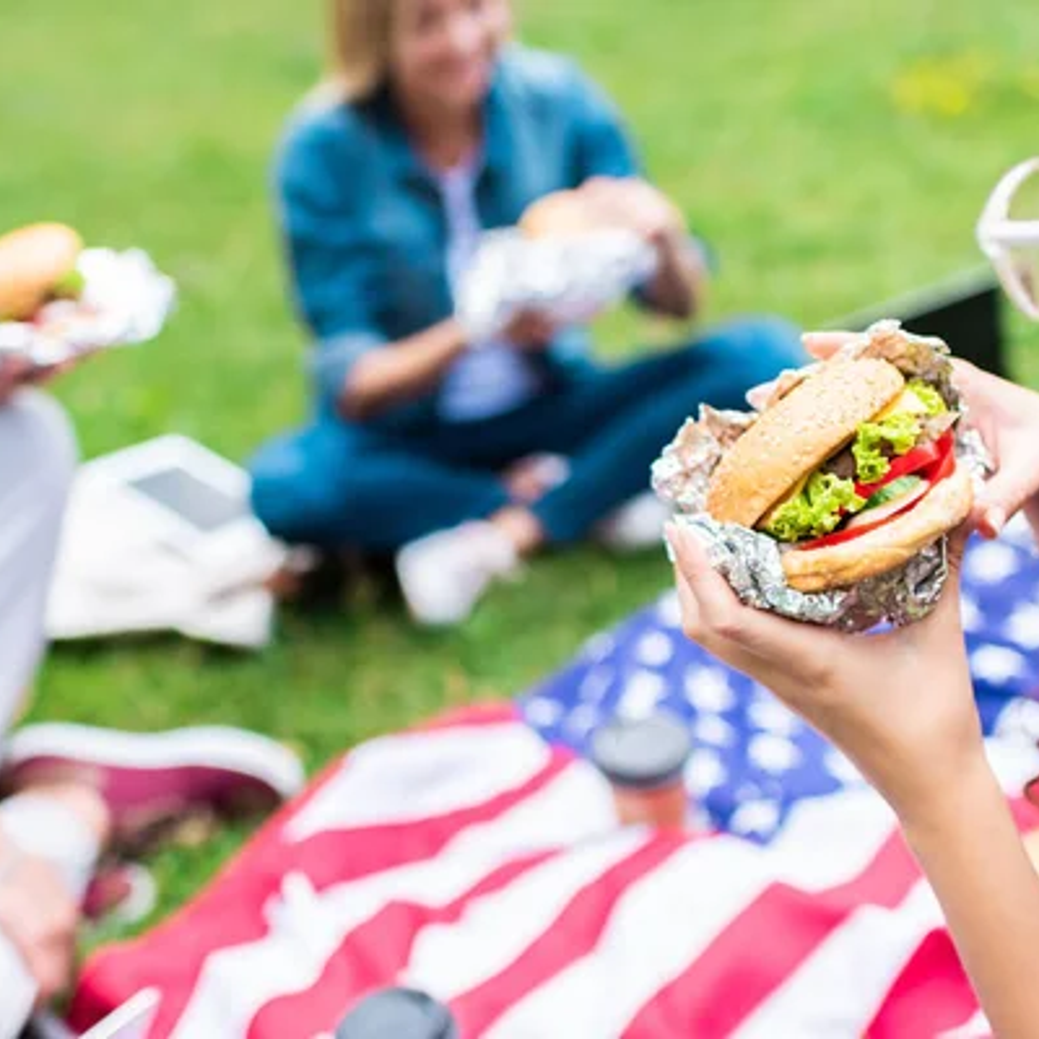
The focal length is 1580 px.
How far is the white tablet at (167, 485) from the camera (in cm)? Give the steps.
Edges: (107, 454), (249, 516)
Real span ~ 34.2 cm
Apparent span = sqrt((249 - 107)**2 + (516 - 454)**2) = 155 px
Distance = focal length * real span / apparent span = 1580 * 34.2 / 155 = 348.6 cm
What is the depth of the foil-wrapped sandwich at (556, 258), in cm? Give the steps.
Edges: (464, 333), (635, 228)
Real span ~ 36.7 cm
Apparent span = sqrt((635 - 464)**2 + (333 - 228)**2) = 201 px
Distance = focal length * real span / apparent span = 1580 * 36.7 / 201 = 288.5 cm
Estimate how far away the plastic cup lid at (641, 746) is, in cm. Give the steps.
Edges: (589, 750), (691, 750)
Real span ~ 13.5 cm
Apparent span = 691 - 589 = 102 px
Distance = focal length * real span / apparent span = 1580 * 13.5 / 102 = 209.1 cm
